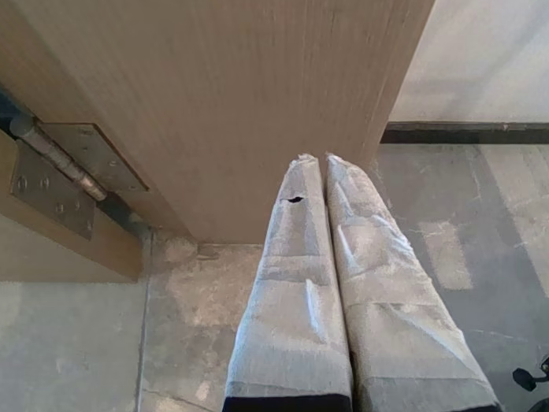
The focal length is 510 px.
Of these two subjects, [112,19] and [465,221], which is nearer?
[112,19]

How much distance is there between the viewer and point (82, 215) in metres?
0.480

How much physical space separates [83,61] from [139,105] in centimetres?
5.3

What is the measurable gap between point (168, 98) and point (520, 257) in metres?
0.557

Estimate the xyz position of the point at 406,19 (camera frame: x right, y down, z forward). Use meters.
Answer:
(0.061, -0.086, 0.235)

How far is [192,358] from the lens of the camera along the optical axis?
65.2 centimetres

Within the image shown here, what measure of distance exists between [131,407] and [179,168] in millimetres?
348

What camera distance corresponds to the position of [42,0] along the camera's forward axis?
231mm

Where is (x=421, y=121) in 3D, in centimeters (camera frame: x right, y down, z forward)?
(20.1, -11.6, 70.3)

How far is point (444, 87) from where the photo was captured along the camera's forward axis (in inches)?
23.98

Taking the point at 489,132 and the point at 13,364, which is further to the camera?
the point at 489,132

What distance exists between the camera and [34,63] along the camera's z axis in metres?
0.289

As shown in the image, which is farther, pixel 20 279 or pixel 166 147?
pixel 20 279

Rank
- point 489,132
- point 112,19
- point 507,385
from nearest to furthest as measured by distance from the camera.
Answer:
point 112,19 → point 507,385 → point 489,132

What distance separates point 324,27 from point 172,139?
0.165m

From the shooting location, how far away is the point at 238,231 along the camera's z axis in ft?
2.088

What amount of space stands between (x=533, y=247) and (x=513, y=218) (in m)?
0.046

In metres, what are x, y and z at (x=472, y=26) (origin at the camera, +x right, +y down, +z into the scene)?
(0.192, -0.174, 0.493)

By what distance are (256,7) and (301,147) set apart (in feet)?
0.533

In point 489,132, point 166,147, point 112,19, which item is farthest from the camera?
point 489,132

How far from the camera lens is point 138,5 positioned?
0.765 feet

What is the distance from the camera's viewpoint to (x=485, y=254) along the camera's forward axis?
2.251 ft

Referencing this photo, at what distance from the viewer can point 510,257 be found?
685 millimetres
